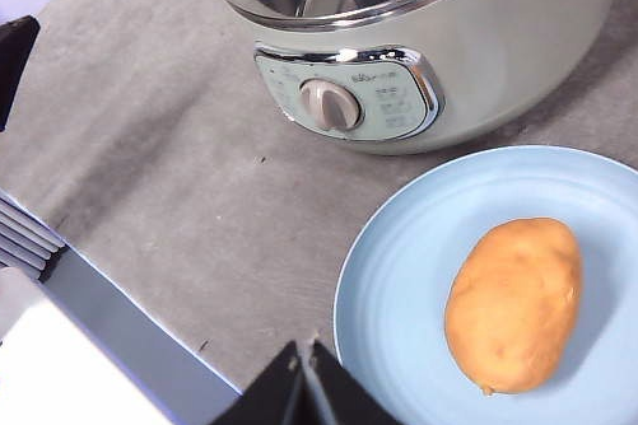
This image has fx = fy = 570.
- line length the blue plate near x=620, y=400 to the potato near x=511, y=316: 7.4 centimeters
- real length of the potato near x=511, y=316: 8.8 centimeters
- camera range to the potato near x=511, y=316: 27.4 centimeters
